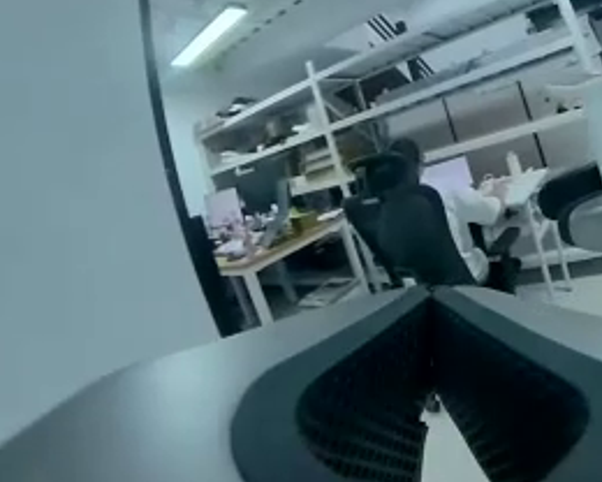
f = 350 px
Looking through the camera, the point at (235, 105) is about 356 cm away.
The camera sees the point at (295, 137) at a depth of 293 cm.
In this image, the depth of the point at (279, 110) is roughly 329 cm.
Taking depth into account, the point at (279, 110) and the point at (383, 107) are 134 cm apart.
